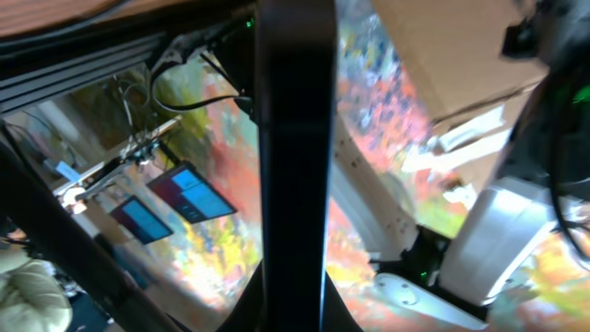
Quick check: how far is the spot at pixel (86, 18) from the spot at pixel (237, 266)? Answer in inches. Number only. 85.4
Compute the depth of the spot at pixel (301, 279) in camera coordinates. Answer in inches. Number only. 2.3
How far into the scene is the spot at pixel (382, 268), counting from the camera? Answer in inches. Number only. 15.0
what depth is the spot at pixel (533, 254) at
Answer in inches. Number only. 37.3
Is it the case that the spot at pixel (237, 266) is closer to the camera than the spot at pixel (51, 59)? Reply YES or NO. NO
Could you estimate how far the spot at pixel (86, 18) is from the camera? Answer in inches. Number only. 7.8
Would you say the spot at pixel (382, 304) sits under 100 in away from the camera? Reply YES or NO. YES
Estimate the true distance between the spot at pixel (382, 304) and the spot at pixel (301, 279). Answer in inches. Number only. 67.2
